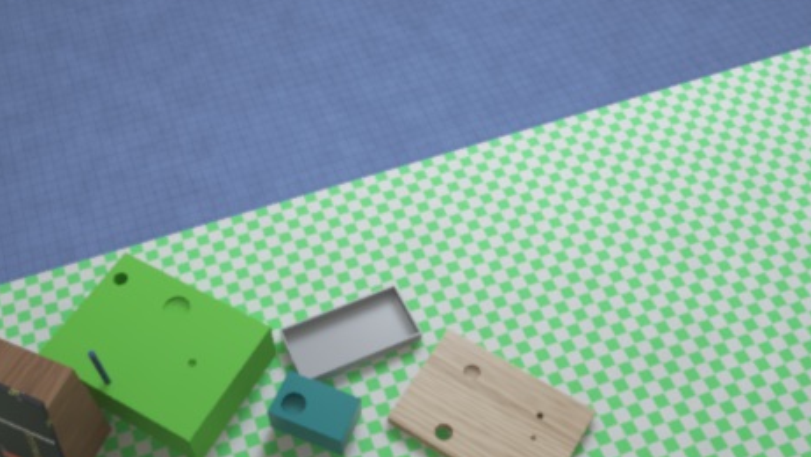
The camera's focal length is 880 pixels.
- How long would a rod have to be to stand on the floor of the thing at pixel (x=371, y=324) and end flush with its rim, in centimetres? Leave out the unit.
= 1.3
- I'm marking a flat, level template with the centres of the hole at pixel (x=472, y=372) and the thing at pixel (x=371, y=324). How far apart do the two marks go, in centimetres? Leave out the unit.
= 12.3
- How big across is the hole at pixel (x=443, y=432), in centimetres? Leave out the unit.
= 1.7
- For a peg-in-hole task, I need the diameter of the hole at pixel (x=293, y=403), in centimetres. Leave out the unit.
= 2.3
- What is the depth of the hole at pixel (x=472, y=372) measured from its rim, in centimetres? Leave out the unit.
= 0.5
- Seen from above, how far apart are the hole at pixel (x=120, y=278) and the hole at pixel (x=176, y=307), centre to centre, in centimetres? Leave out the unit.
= 6.6
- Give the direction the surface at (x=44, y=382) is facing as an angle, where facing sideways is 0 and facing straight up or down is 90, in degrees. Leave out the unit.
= 90
